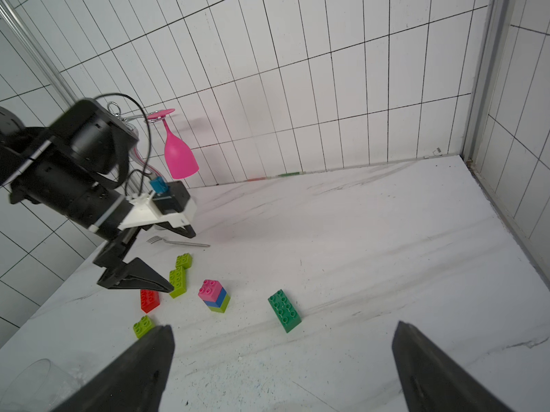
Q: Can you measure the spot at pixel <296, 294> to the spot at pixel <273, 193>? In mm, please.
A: Around 341 mm.
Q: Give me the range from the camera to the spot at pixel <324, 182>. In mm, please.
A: Around 685 mm.
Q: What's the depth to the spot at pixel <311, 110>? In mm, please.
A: Around 647 mm.
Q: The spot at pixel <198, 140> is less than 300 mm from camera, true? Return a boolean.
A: False
